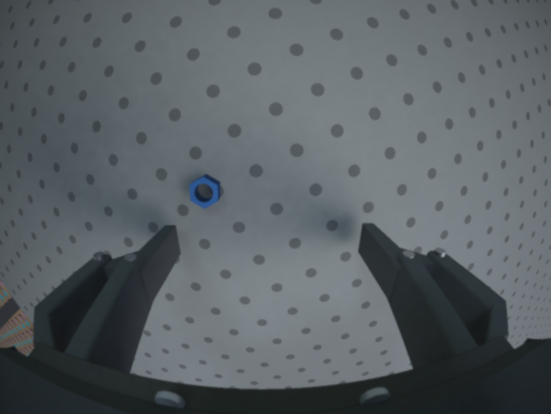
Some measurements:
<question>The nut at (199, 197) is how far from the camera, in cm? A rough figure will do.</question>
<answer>Its depth is about 11 centimetres.</answer>
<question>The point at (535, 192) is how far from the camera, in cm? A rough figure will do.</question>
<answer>Its depth is about 12 centimetres.</answer>
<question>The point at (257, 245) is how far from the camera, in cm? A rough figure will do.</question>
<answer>Its depth is about 12 centimetres.</answer>
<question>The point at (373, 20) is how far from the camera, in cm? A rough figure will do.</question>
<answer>Its depth is about 9 centimetres.</answer>
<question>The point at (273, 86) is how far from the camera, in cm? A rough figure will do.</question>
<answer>Its depth is about 10 centimetres.</answer>
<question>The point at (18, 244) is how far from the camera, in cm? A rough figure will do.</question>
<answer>Its depth is about 12 centimetres.</answer>
